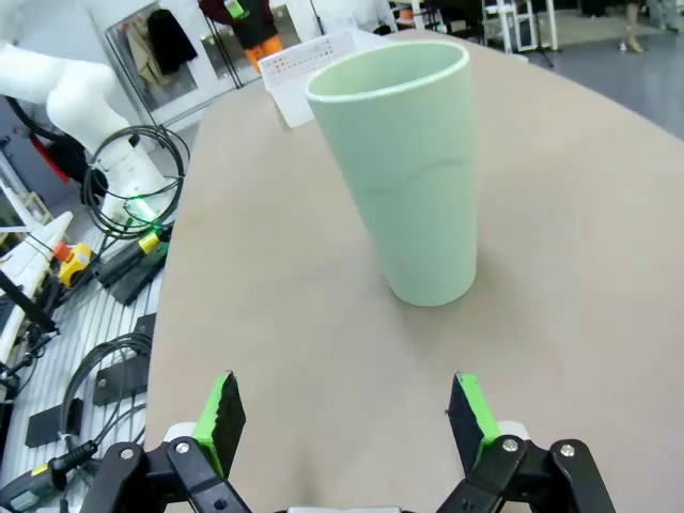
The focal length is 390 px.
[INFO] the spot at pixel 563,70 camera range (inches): 91.5
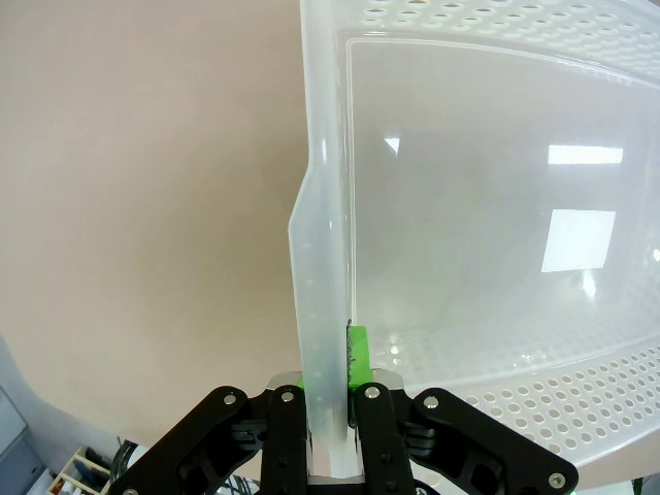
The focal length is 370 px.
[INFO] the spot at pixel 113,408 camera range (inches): 15.0
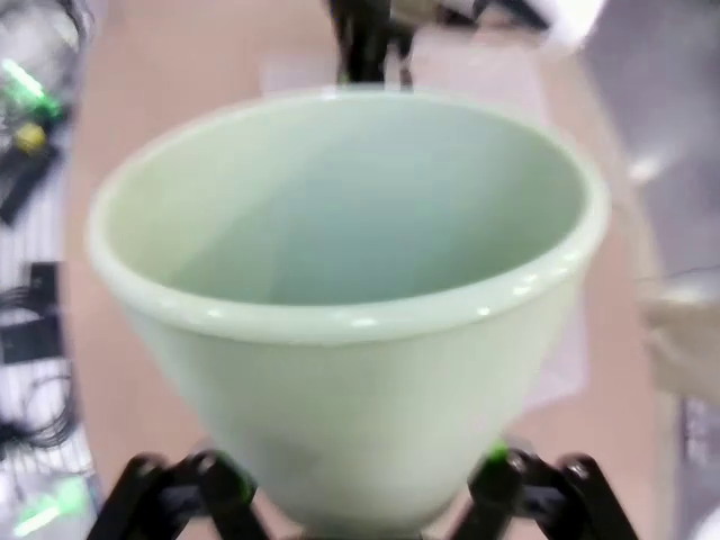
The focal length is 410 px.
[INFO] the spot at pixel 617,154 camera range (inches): 55.7
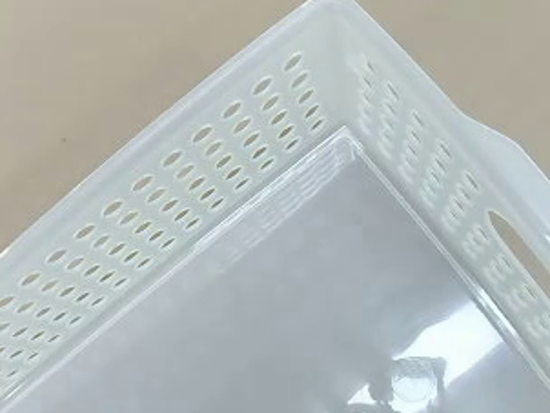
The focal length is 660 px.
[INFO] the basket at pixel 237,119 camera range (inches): 8.4
